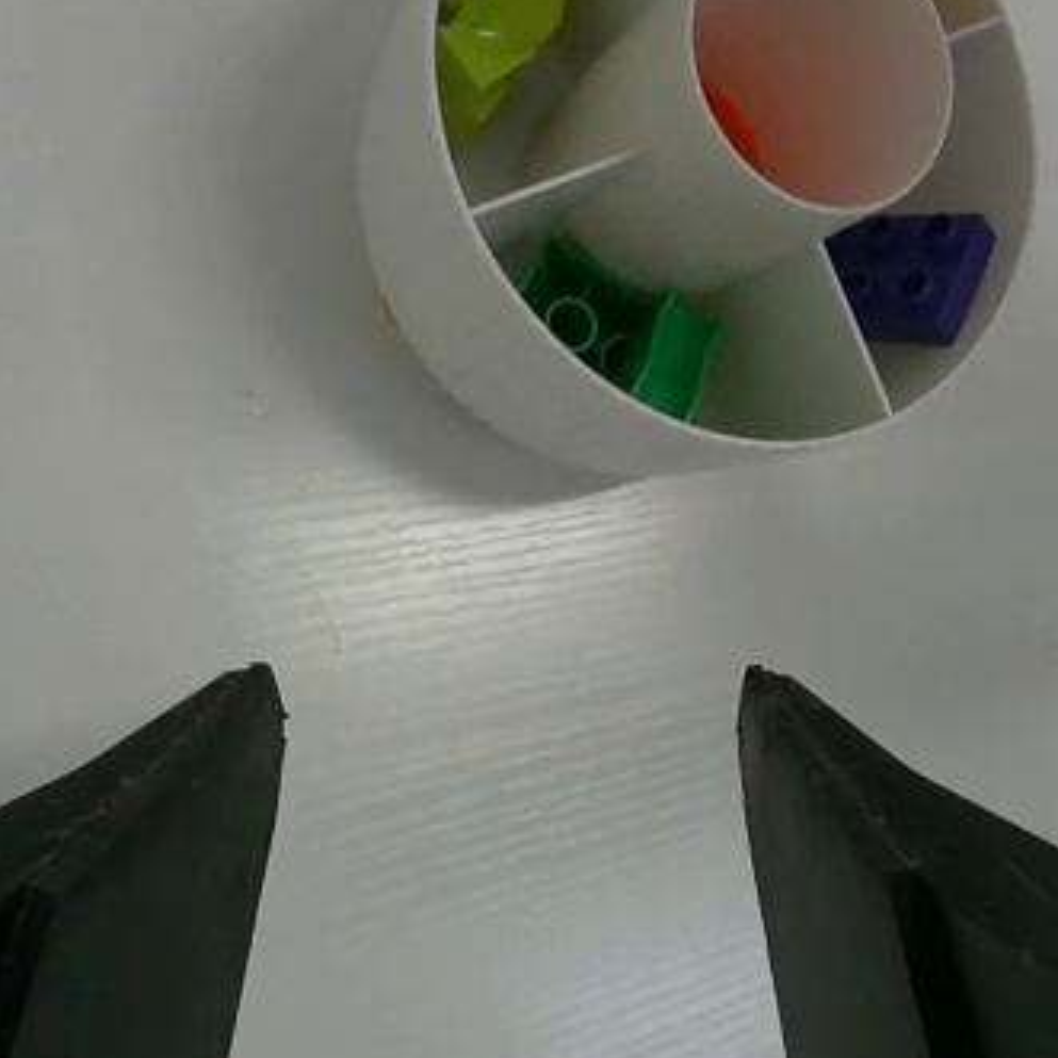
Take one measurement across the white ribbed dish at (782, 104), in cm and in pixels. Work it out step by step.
Actual size ≈ 16.0 cm
Edges: (359, 175), (1021, 65)
Apparent size = √((1021 - 359)² + (175 - 65)²) = 671 px
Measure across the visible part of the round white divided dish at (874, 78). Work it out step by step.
Actual size ≈ 16.0 cm
Edges: (359, 183), (1019, 57)
Apparent size = √((1019 - 359)² + (183 - 57)²) = 672 px
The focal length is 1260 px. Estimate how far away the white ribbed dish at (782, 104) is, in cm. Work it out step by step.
Distance = focal length × actual size / apparent size = 1260 × 16.0 / 671 = 30.0 cm
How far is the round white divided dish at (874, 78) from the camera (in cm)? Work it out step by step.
Distance = focal length × actual size / apparent size = 1260 × 16.0 / 672 = 30.0 cm
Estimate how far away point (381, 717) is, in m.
0.33
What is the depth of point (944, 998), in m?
0.07
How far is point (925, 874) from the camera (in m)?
0.08
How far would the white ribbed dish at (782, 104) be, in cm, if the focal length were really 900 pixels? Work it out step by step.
Distance = focal length × actual size / apparent size = 900 × 16.0 / 671 = 21.5 cm
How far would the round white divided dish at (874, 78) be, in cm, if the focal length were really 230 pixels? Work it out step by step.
Distance = focal length × actual size / apparent size = 230 × 16.0 / 672 = 5.5 cm
